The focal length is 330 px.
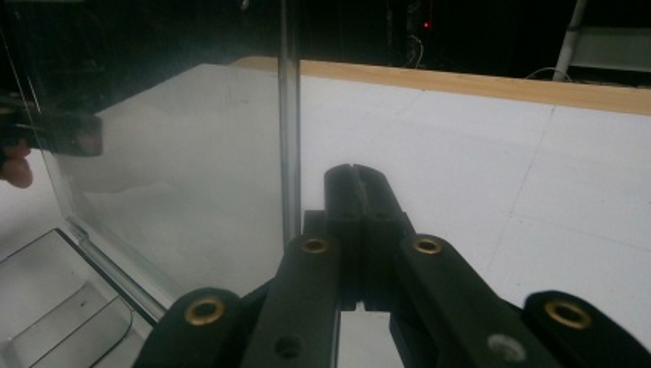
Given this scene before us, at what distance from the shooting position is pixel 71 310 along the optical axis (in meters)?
0.195

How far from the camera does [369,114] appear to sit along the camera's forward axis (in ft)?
1.089

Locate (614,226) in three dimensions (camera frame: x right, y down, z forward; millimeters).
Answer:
(161, 24, 184)

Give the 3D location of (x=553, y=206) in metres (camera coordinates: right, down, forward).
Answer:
(0.139, 0.014, 0.202)

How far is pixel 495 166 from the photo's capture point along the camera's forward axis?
0.785ft

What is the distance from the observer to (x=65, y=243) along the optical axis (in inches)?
7.52

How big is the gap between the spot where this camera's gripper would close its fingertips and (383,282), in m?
0.038

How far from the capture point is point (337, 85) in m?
0.401

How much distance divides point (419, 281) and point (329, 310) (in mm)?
18

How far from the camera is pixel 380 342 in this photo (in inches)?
6.04

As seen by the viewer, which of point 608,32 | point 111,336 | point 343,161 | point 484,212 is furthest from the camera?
point 608,32

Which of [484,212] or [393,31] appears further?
[393,31]

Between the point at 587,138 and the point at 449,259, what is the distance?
255 mm

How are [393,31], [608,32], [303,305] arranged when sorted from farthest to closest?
[393,31] > [608,32] > [303,305]

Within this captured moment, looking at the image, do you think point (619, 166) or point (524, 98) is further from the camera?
point (524, 98)

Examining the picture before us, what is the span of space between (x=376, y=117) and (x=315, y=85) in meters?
0.122

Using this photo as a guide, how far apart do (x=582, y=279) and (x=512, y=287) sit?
0.110 ft

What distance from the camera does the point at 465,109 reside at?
12.18 inches

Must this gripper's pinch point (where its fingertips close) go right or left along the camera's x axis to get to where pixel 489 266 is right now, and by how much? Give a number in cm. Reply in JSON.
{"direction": "right", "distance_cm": 7.8}

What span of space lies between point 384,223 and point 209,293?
0.132 ft

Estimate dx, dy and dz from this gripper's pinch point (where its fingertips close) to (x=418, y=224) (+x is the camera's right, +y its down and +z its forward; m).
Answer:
(0.049, 0.019, 0.094)

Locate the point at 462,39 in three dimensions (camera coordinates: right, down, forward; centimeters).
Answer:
(61.2, -64.3, 147.3)

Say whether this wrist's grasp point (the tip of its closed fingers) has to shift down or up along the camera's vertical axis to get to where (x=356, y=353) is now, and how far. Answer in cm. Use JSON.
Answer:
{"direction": "down", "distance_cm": 7.1}

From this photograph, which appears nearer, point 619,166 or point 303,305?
point 303,305

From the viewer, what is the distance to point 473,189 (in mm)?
225

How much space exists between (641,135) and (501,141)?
93 millimetres

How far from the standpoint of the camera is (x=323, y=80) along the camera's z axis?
421mm
